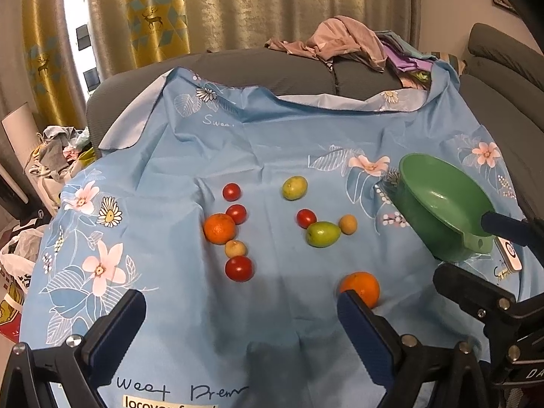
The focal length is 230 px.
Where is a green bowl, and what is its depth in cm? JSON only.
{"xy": [442, 222], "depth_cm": 20.0}
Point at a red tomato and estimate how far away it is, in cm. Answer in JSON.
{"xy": [238, 268], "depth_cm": 25.3}
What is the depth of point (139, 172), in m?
0.42
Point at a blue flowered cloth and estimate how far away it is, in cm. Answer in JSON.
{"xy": [232, 374], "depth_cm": 17.2}
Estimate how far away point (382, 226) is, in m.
0.28
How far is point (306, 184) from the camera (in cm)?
34.5
